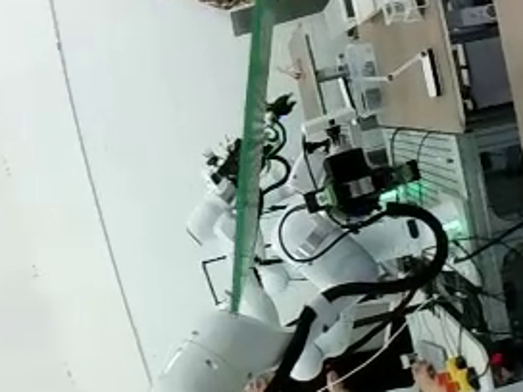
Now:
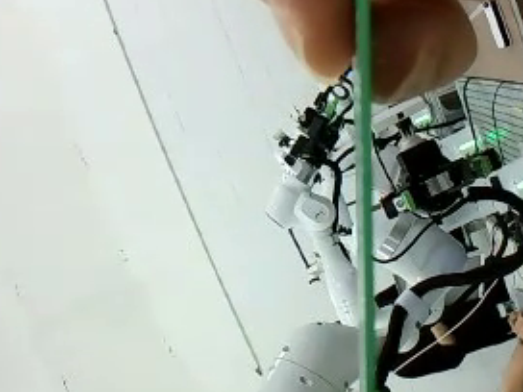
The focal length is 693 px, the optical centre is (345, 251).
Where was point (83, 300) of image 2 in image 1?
out of view
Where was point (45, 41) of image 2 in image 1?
out of view
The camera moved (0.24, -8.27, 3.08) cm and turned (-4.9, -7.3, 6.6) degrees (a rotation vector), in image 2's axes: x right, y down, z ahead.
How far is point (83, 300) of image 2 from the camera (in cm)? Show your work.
Same point in image 1: out of view, so can't triangulate
Depth ~ 526.6 cm
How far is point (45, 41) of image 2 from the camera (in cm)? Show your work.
Same point in image 1: out of view, so can't triangulate
Depth ~ 459.7 cm
